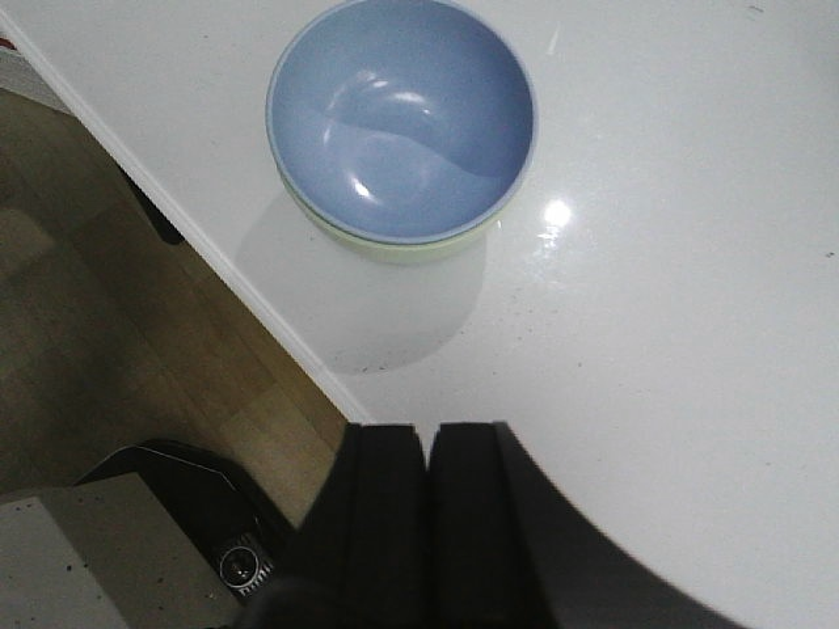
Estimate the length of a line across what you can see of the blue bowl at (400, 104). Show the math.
Actual size ≈ 13.3 cm
Edges: (268, 122), (534, 122)
Apparent size = 534 − 268 = 266 px
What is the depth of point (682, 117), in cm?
42.2
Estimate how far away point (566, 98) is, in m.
0.425
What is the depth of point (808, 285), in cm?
37.7
